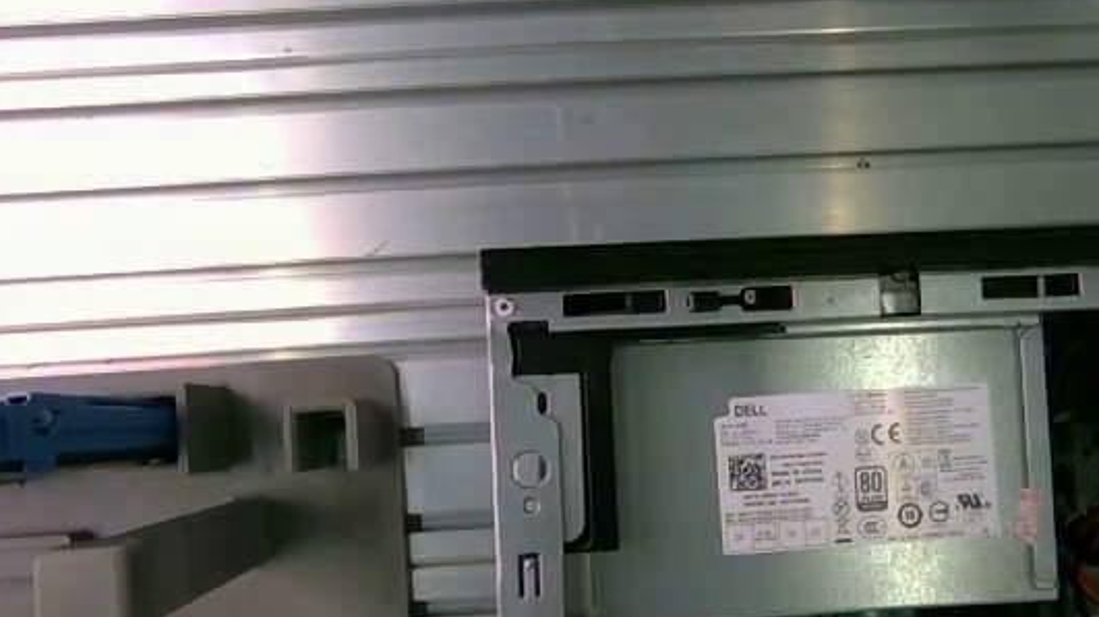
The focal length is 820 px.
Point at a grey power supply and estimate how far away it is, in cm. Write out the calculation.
Position in the image: (826, 477)
Endpoints: (795, 325), (813, 611)
Span in the image = sqrt((813 - 795)**2 + (611 - 325)**2) = 287 px
True span ~ 7.8 cm
Depth = focal length * true span / span in the image = 820 * 7.8 / 287 = 22.3 cm
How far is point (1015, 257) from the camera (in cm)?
21.6
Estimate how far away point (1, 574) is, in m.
0.358
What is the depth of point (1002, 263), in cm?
21.6
